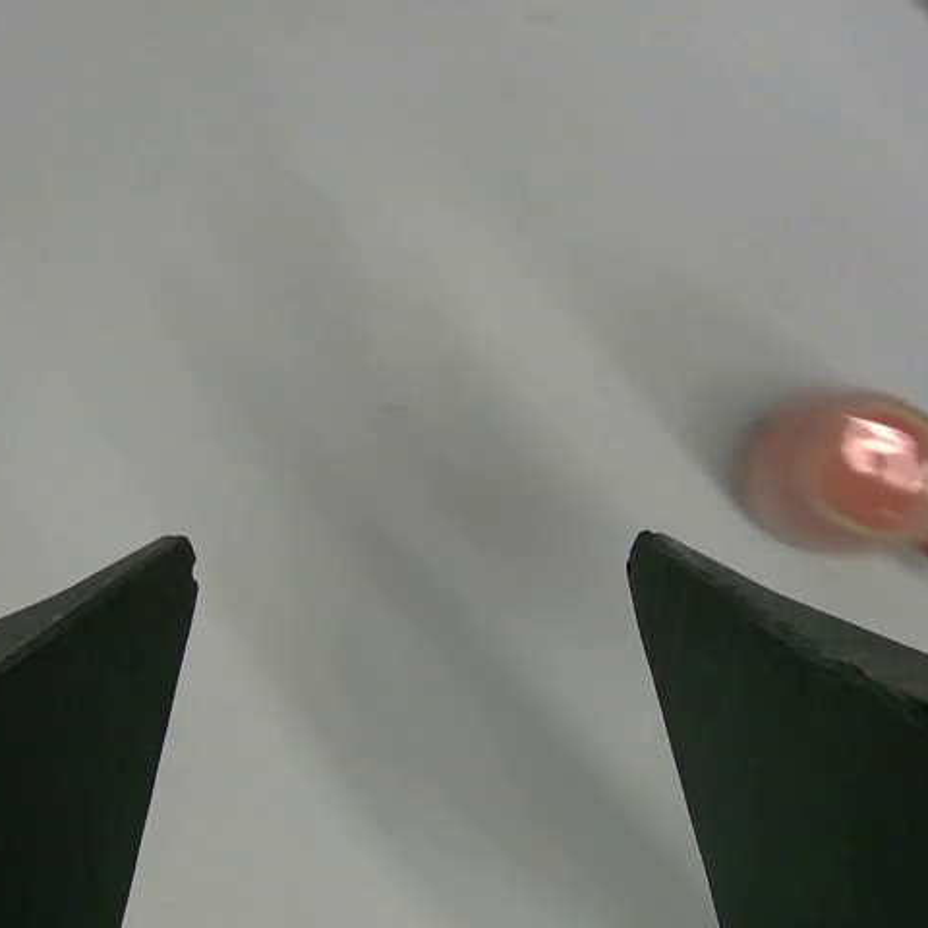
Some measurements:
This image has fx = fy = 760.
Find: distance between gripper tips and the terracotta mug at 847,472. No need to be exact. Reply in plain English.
The gap from the gripper tips to the terracotta mug at 847,472 is around 7 inches.

